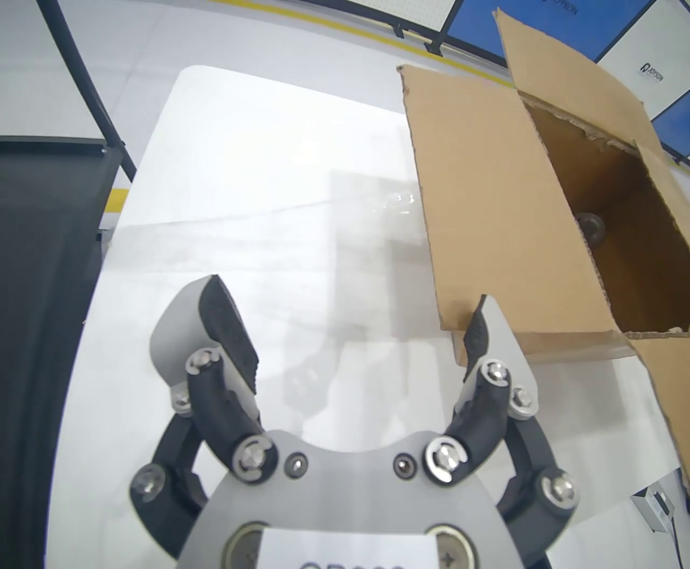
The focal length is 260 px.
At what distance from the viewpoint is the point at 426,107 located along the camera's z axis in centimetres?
19.0

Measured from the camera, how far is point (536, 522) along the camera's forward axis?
0.054m

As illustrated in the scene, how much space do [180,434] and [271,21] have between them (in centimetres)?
224.5

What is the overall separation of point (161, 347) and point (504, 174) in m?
0.214

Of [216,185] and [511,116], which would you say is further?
[216,185]

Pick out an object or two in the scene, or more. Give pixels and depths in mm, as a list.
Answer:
- box [501, 216]: 156 mm

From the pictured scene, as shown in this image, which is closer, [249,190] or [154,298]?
[154,298]

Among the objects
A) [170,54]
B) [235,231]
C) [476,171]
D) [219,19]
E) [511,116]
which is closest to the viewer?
[476,171]

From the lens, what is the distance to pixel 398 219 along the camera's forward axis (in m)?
0.338

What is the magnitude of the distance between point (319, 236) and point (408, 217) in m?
0.129

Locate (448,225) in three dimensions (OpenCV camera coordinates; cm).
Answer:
(5.5, -3.3, 14.4)

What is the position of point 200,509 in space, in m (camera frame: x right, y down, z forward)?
(-0.039, 0.058, 0.063)

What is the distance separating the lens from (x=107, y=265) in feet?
0.729

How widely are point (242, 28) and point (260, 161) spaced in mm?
1806

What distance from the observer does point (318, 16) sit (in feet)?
5.394

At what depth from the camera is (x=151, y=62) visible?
1.105 meters

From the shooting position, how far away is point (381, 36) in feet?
5.746

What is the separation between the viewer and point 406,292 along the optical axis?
11.85 inches
